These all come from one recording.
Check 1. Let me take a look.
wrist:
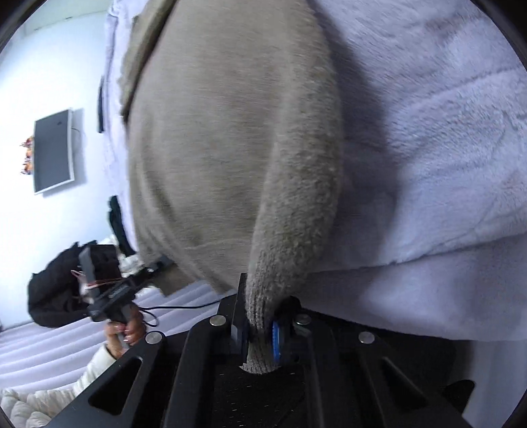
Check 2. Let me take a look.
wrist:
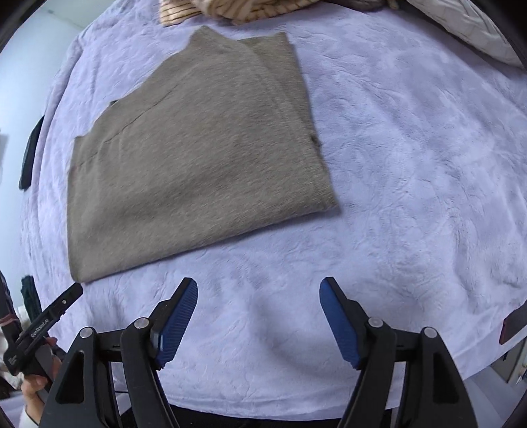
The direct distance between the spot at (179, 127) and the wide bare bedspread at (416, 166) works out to 8 inches.
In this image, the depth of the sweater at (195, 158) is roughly 6 inches.
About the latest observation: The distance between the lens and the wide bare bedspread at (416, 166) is 5 inches.
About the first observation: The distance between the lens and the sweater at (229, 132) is 3 inches.
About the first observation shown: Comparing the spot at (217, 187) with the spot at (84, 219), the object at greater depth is the spot at (84, 219).
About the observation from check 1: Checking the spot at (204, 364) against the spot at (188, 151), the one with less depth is the spot at (204, 364).
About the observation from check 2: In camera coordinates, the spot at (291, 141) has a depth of 6 inches.
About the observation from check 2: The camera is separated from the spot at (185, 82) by 7 inches.
